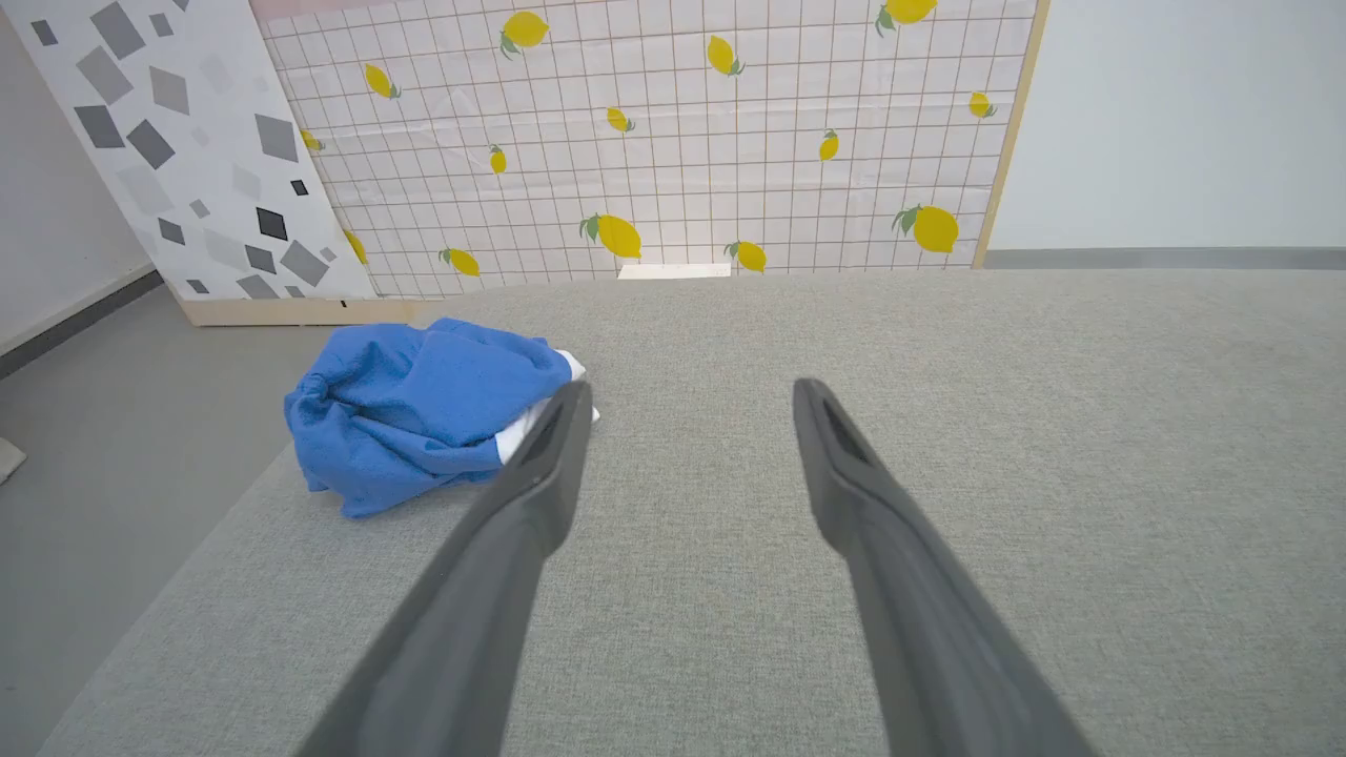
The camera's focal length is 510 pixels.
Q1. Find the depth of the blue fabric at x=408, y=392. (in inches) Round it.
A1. 10 inches from the camera.

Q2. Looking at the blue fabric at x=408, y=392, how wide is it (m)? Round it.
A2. Close to 0.09 meters.

